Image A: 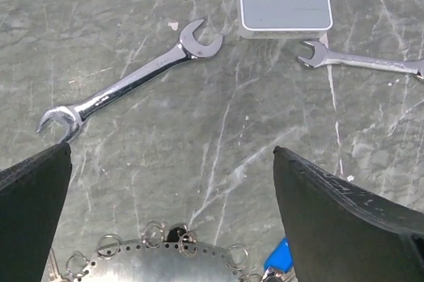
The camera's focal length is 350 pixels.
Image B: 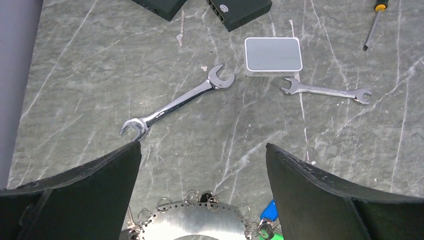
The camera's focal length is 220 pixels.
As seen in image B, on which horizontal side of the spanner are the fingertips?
left

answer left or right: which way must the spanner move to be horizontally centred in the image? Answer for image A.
left

